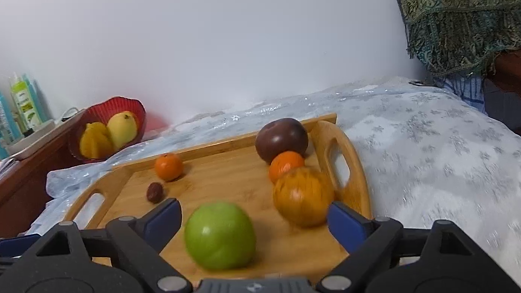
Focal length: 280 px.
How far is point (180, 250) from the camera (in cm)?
25.6
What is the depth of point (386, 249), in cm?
7.2
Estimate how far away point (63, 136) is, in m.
0.604
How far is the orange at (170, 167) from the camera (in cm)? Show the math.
Physical size ≈ 4.1 cm
Edges: (154, 167), (183, 167)
Size in the image = 183 - 154 = 29 px
Depth = focal length * physical size / size in the image = 280 * 4.1 / 29 = 39.6 cm
